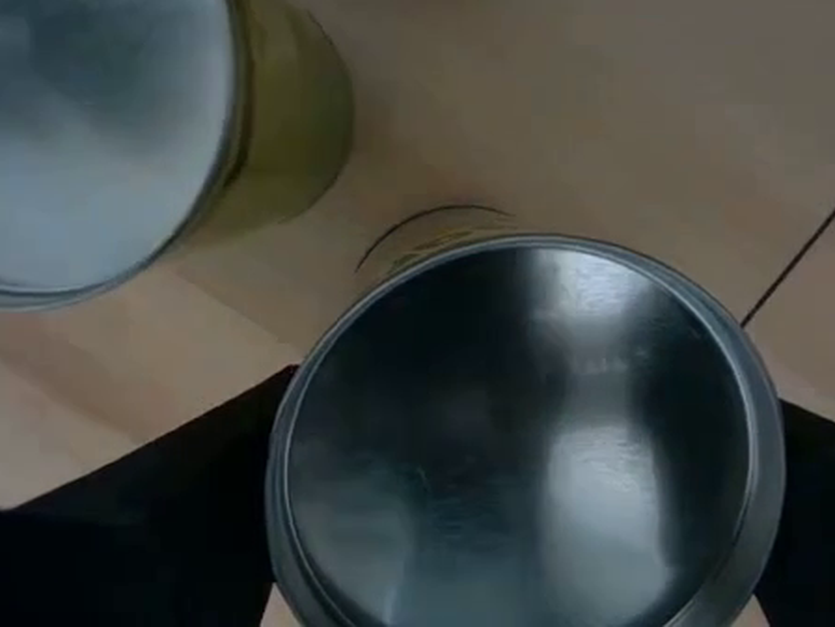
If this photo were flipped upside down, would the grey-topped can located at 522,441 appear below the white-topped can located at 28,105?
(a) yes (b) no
(b)
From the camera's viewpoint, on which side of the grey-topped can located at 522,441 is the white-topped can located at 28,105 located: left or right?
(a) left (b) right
(a)
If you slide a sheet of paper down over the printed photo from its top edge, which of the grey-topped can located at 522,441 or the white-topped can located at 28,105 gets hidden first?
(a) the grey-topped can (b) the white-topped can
(b)
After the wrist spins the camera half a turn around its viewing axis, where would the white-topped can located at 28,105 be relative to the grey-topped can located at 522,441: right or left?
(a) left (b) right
(b)
